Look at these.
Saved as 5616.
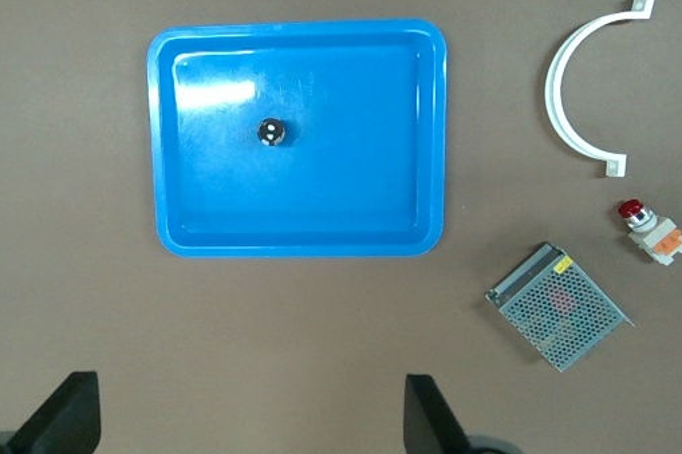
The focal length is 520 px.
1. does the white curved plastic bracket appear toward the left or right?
Right.
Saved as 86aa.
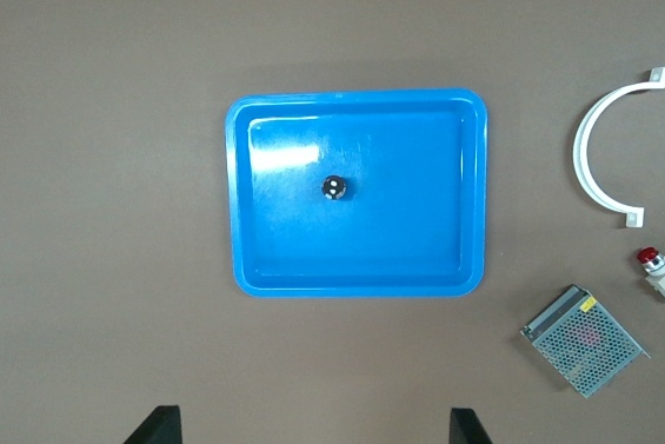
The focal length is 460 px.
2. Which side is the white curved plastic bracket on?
Right.
